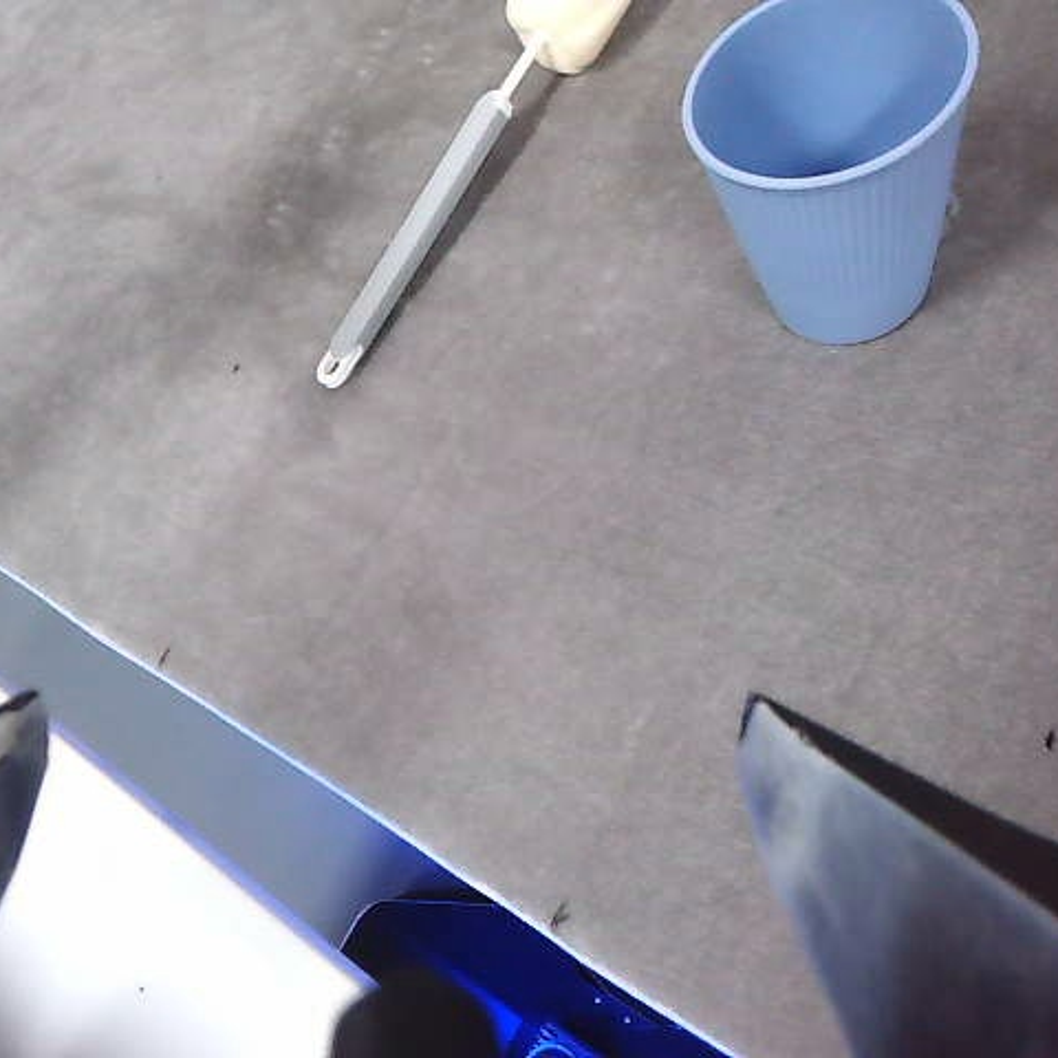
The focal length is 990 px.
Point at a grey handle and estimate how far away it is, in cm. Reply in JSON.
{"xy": [472, 144], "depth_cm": 48.8}
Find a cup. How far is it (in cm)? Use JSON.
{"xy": [825, 104], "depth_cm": 35.0}
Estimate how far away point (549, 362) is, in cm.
43.7
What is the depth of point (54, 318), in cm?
61.4
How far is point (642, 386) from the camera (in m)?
0.411
